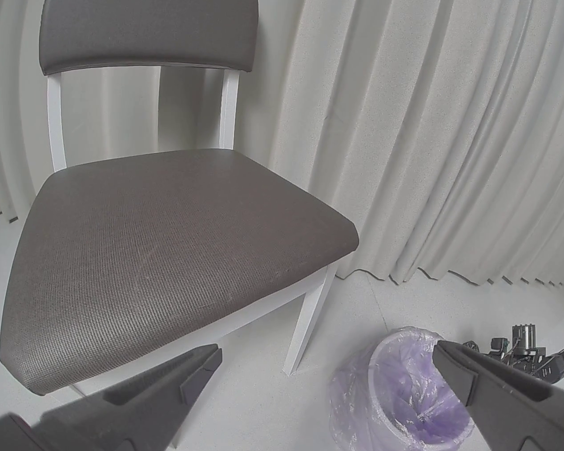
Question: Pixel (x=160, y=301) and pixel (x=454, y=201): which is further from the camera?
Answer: Pixel (x=454, y=201) is the more distant one.

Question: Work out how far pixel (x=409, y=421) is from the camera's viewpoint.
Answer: It's 0.24 m away.

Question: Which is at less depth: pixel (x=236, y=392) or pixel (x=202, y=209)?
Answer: Pixel (x=202, y=209) is the nearer one.

